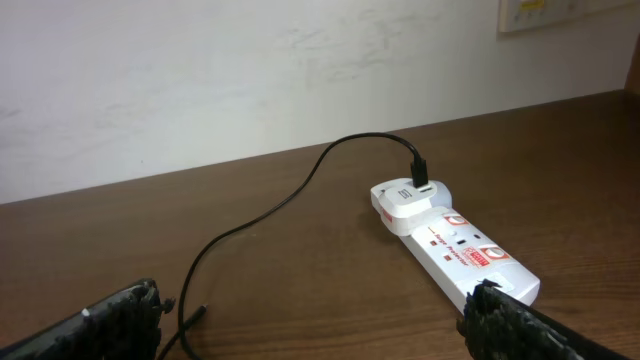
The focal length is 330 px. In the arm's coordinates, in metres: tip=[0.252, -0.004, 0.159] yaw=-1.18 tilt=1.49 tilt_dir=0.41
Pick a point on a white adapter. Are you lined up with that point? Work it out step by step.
White adapter: at (463, 259)
Where the gripper would land if lowered straight down: below the image
Offset right in the image ≈ 0.101 m
Offset up in the image ≈ 0.151 m
Image right, in the arm's axes = (cos(yaw), sin(yaw)) = (cos(-1.18), sin(-1.18)) = (0.381, -0.925)
Image up, in the arm's axes = (-sin(yaw), cos(yaw)) = (0.925, 0.381)
Move = offset right · image right + offset up · image up = 0.101 · (0.381, -0.925) + 0.151 · (0.925, 0.381) = (0.178, -0.036) m
Target = tip + move = (0.252, -0.004) + (0.178, -0.036) = (0.430, -0.040) m
Distance to move = √(0.178² + (-0.036)²) = 0.182 m
Lined up (within 0.02 m)? 0.182 ≥ 0.02, so no
